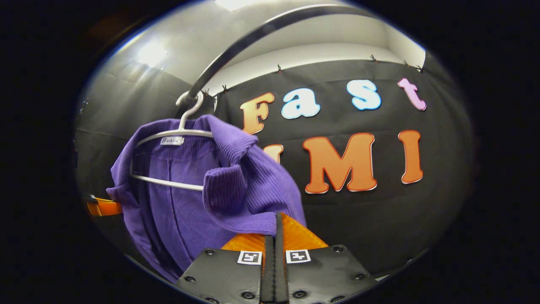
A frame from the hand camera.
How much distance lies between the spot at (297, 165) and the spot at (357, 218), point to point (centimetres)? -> about 45 cm
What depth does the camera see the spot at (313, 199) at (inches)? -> about 24 in
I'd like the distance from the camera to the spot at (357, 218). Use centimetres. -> about 49 cm
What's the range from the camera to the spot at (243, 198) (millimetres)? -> about 152 mm
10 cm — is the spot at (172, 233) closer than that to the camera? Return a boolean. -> false
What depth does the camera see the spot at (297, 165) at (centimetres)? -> about 69 cm
